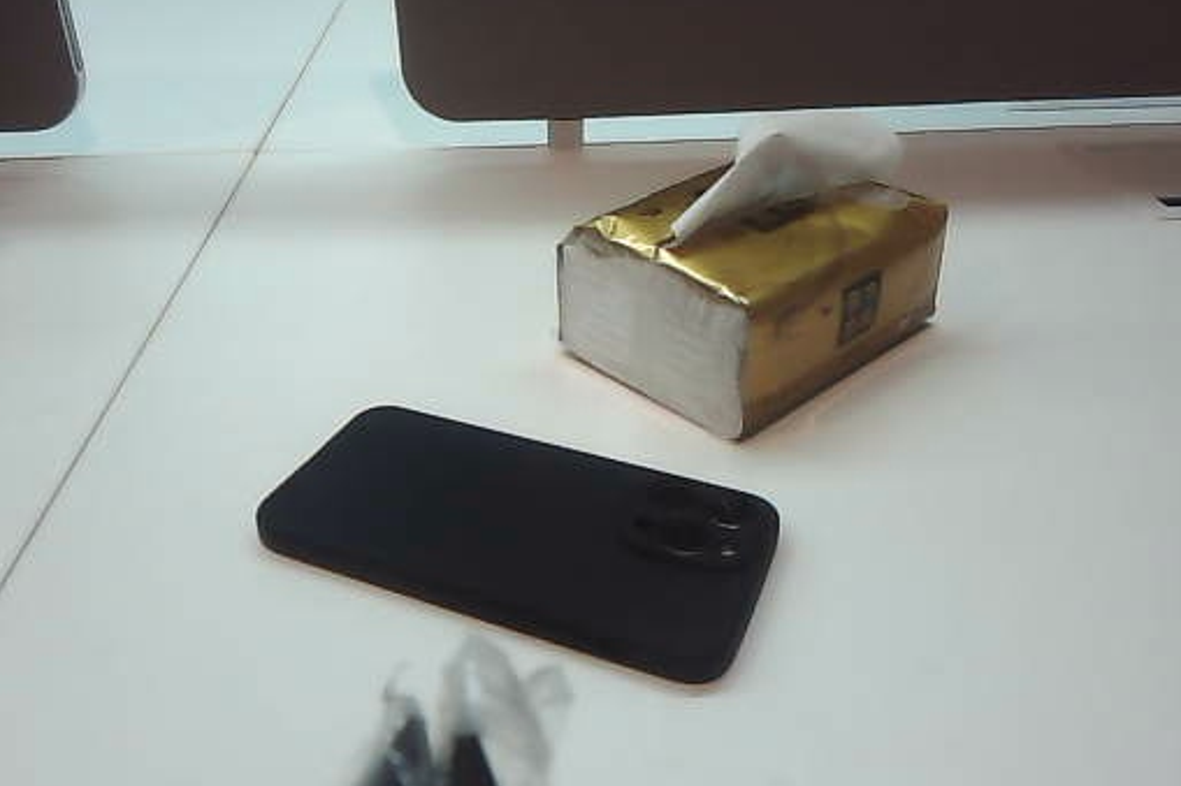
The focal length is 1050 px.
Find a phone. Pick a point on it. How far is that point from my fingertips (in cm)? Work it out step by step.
Where the fingertips would meet: at (434, 765), depth ≈ 9.5 cm
Phone: at (634, 566), depth ≈ 32.1 cm
Forward = object depth - fingertip depth = 32.1 - 9.5 = 22.6 cm
Right of the fingertips ≈ 3.9 cm
Down from the fingertips ≈ 3.0 cm
Total distance = √(forward² + right² + down²) = √(22.6² + 3.9² + 3.0²) = 23.1 cm
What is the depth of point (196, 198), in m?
0.62
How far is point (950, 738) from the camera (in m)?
0.28
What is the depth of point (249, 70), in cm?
86.4
